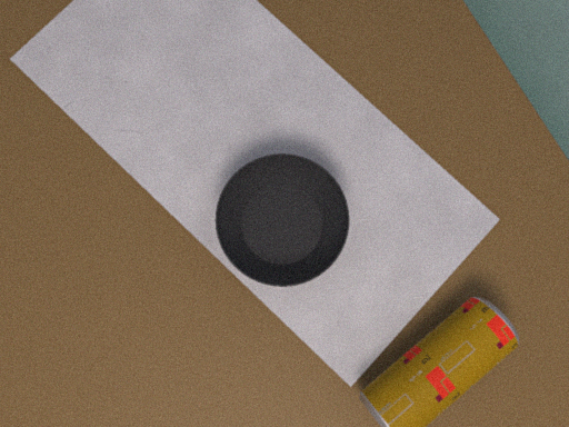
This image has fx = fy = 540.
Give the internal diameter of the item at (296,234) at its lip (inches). 4.3
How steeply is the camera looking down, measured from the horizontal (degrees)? 82
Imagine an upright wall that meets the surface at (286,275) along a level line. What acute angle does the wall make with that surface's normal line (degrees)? 58
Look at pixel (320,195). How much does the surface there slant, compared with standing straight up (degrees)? 36
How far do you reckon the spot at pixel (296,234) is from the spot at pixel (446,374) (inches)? 6.7
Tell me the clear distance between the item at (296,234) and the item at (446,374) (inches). 3.8
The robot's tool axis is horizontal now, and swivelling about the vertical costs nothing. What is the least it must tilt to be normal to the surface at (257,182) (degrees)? 37
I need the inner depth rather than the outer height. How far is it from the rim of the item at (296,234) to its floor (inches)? 1.3
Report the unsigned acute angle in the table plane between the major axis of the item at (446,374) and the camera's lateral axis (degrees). 39
